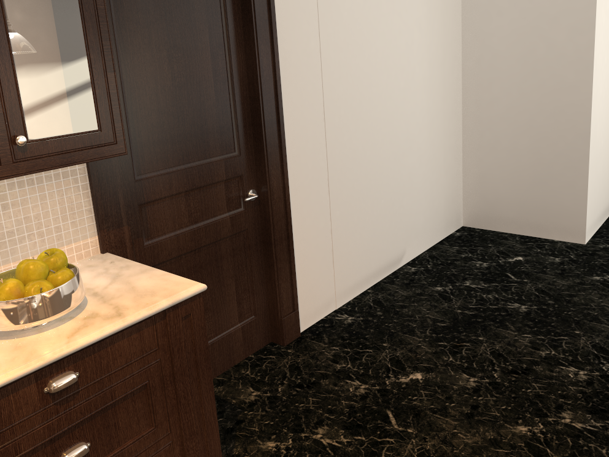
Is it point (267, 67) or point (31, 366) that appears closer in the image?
point (31, 366)

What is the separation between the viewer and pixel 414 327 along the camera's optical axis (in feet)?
10.9

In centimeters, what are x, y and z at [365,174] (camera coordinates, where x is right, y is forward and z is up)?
(42, 368, 37)

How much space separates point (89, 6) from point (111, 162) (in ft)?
2.19

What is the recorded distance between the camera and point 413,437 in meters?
2.44

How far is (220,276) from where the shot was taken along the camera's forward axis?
2.91 metres

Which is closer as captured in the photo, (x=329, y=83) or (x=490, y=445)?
(x=490, y=445)

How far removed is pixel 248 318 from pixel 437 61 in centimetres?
257

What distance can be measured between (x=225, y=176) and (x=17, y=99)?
1.29 metres

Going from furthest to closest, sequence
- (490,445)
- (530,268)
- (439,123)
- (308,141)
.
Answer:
(439,123) → (530,268) → (308,141) → (490,445)

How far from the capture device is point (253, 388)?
2859mm

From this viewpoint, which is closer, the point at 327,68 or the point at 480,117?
the point at 327,68

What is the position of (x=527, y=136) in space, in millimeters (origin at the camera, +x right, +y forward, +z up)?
(1839, 4438, 758)

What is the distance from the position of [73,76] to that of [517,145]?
12.4 feet

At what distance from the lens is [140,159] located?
7.93 ft

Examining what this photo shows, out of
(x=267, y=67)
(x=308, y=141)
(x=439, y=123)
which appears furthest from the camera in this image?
(x=439, y=123)

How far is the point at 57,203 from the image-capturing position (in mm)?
2061

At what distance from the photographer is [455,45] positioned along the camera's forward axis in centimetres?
447

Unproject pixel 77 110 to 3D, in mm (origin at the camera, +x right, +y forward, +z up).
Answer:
(-749, 1757, 389)

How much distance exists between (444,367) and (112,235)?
1.81m

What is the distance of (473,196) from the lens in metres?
4.90

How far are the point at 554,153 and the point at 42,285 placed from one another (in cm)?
398

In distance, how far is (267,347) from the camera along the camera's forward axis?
3.23 metres
